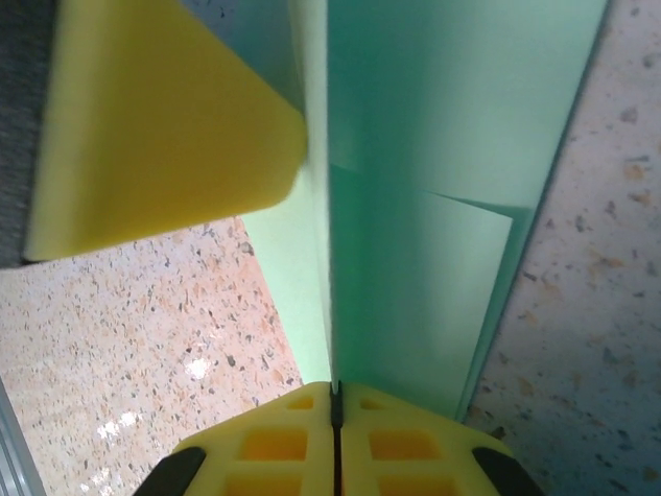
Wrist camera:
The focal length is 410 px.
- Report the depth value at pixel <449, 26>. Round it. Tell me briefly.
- 8 cm.
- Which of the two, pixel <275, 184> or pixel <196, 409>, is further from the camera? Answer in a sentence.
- It would be pixel <196, 409>.
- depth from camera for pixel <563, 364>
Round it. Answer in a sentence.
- Pixel <563, 364> sits about 7 cm away.
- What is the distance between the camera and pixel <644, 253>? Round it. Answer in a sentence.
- The depth is 6 cm.
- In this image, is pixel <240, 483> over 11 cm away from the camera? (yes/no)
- no
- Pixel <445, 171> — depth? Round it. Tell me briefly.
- Roughly 8 cm from the viewpoint.
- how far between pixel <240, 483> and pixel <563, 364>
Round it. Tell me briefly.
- roughly 6 cm
